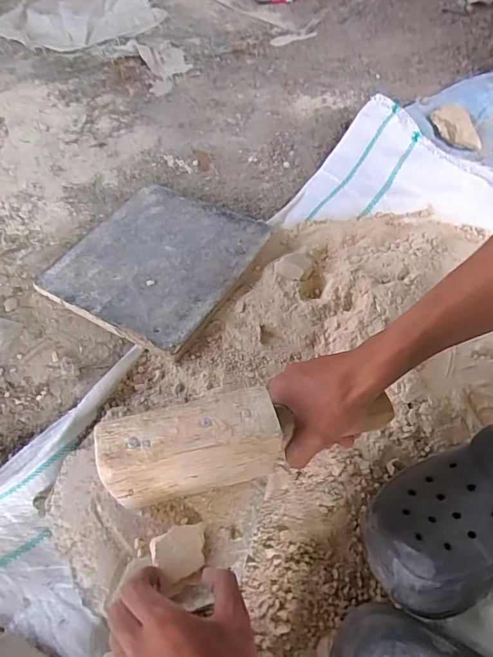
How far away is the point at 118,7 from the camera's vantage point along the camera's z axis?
0.876 meters

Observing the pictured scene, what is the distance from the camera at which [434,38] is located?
0.958m

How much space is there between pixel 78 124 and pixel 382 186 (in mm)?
514

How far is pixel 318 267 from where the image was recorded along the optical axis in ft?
2.006

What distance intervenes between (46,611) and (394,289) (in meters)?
0.491

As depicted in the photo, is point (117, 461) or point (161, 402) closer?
point (117, 461)

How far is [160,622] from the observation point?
0.297m

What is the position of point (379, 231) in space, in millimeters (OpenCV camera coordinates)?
(188, -137, 632)

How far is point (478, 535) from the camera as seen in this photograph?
0.379 metres

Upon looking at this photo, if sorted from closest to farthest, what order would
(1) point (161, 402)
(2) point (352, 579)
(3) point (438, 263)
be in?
(2) point (352, 579), (1) point (161, 402), (3) point (438, 263)

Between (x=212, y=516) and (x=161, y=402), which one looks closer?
(x=212, y=516)

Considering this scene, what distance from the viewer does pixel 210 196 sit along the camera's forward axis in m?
0.714

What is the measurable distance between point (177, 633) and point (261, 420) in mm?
151

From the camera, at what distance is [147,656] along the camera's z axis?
287 millimetres

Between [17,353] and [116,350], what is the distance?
121 mm

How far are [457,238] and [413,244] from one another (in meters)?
0.081

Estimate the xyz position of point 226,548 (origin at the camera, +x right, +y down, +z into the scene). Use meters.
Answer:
(-0.018, 0.197, 0.399)

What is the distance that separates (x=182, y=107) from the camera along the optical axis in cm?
79.8

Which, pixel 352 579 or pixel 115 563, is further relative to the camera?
pixel 352 579

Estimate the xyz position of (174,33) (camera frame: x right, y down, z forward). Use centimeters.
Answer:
(-14.7, -60.0, 90.6)

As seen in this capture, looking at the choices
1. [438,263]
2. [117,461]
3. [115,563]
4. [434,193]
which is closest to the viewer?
[117,461]

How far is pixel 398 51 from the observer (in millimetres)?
925

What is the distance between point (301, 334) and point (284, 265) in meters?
0.104
